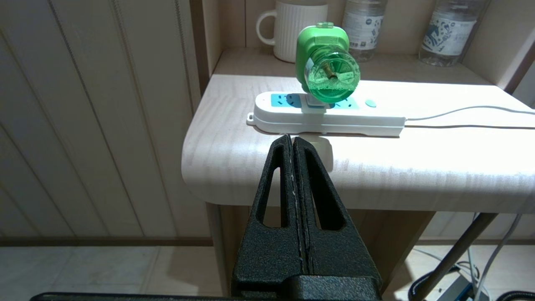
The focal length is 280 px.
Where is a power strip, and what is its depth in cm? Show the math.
Location: (330, 118)
Edges: (253, 111), (404, 116)
Size in pixels = √((404 − 253)² + (116 − 111)²) = 151 px
Actual size ≈ 16.1 cm
Depth = focal length × actual size ÷ size in pixels = 280 × 16.1 ÷ 151 = 29.9 cm
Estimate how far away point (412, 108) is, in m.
0.36
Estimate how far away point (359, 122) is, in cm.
29.6
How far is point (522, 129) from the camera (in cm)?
32.5
